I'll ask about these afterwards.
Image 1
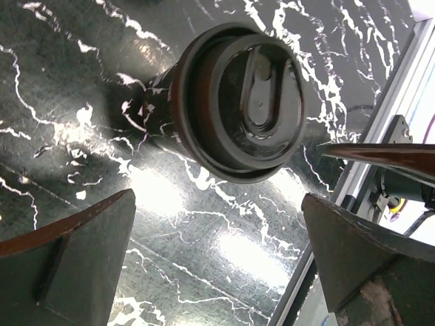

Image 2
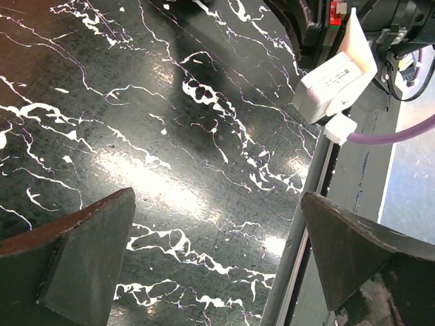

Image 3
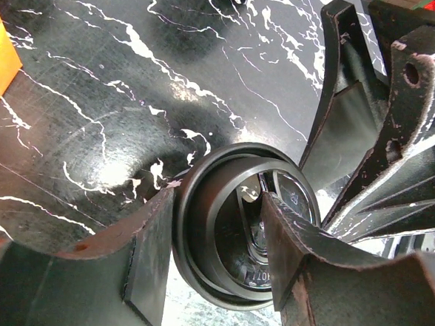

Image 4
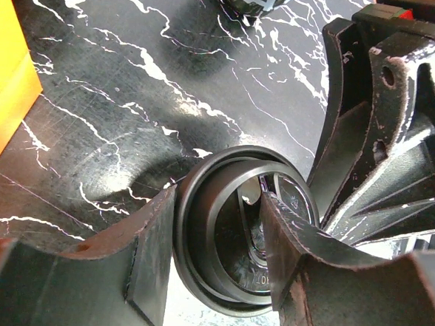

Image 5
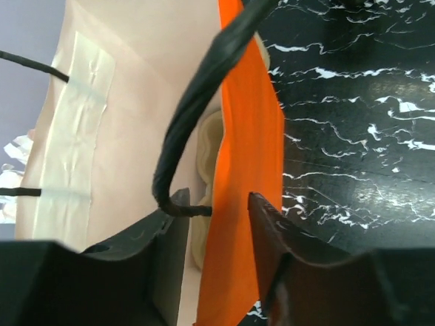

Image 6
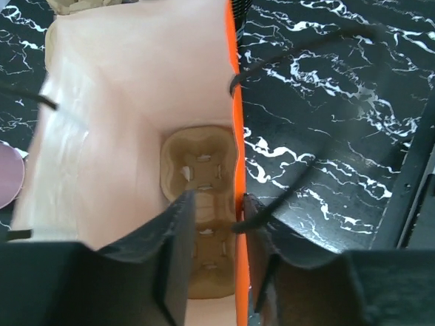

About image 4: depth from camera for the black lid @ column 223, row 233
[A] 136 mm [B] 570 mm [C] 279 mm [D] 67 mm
[A]
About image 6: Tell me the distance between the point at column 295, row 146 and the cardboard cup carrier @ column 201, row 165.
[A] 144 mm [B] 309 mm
[A]
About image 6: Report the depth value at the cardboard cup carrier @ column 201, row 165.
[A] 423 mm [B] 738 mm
[A]
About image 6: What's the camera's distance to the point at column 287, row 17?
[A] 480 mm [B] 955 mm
[A]
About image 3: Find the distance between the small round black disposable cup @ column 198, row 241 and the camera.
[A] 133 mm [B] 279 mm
[A]
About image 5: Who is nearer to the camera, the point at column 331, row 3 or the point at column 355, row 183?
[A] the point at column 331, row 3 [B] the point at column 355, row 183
[B]
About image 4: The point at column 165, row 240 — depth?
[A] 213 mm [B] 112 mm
[B]
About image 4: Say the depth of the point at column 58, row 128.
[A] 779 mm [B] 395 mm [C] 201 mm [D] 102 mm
[C]
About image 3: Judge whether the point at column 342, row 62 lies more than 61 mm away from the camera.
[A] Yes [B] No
[A]
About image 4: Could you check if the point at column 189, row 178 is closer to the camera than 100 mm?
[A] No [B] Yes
[A]
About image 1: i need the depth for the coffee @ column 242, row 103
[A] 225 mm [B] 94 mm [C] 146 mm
[C]
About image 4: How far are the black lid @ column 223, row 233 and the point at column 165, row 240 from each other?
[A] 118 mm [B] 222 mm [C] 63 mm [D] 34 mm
[D]
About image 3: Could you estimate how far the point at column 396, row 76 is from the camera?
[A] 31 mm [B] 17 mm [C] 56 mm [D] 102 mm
[D]
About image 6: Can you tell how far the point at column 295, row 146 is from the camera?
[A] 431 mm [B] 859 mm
[A]
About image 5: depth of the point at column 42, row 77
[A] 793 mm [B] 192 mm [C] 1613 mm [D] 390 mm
[D]
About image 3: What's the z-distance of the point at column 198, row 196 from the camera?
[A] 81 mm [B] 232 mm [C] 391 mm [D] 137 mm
[D]
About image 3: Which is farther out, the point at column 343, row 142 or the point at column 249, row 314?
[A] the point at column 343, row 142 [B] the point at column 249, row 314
[B]
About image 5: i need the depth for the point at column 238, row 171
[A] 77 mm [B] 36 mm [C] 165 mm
[C]
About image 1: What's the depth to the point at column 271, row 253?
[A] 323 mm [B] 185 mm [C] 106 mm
[A]
